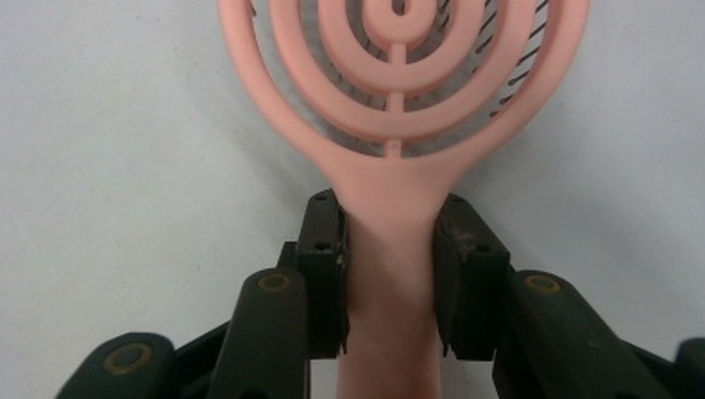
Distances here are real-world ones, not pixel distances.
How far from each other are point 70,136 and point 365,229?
88mm

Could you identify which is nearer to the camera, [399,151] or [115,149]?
[399,151]

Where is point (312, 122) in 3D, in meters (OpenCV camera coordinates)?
(-0.010, -0.019, 0.094)

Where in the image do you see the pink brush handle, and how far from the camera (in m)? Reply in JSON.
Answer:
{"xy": [390, 256], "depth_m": 0.073}

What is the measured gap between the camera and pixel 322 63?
85 millimetres

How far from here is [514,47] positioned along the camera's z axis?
0.068m

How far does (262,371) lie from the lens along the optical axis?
0.046m

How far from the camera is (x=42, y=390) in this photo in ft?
0.343

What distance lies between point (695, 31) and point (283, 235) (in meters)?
0.128

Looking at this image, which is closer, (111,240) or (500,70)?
(500,70)

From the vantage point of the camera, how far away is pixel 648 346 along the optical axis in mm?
110

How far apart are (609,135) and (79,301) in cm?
15.4

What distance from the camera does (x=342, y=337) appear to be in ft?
0.226

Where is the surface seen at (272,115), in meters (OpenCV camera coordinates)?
(-0.014, -0.015, 0.070)

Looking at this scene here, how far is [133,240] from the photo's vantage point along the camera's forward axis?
0.105 m

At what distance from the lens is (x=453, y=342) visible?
6.8cm
